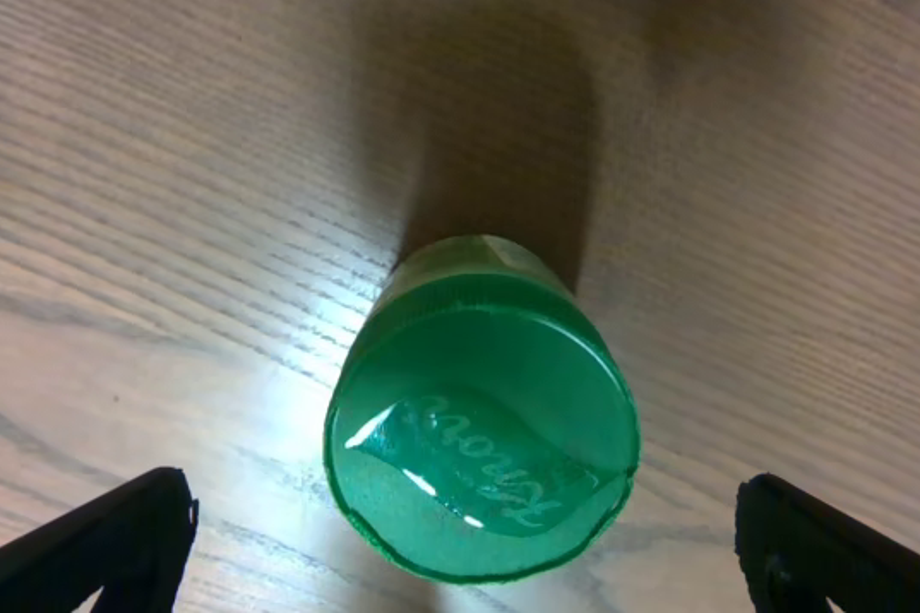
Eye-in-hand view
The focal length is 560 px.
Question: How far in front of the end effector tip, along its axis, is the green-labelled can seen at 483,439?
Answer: 1.8 cm

